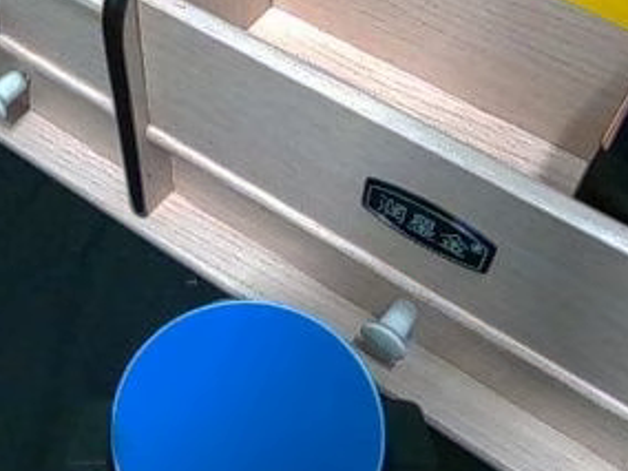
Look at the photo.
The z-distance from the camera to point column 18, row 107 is 26.5 cm.
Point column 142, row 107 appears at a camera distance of 21.6 cm.
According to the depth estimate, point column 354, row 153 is 18.4 cm from the camera.
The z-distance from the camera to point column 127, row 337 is 24.0 cm.
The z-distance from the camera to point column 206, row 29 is 18.3 cm.
